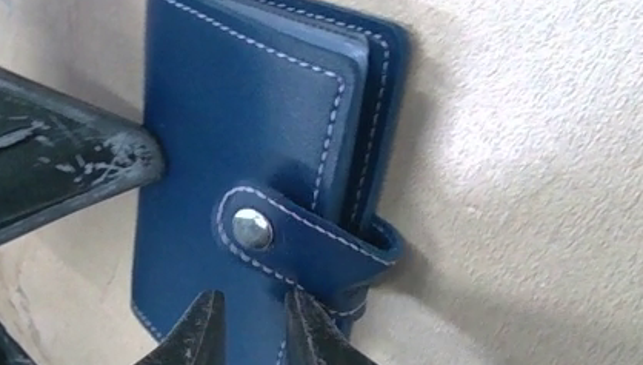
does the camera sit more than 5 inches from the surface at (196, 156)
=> yes
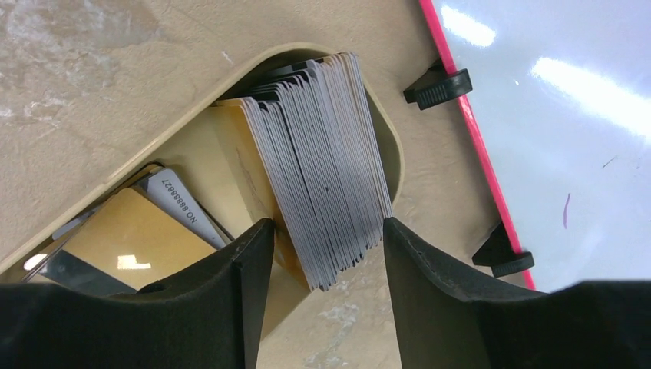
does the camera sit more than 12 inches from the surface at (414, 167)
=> no
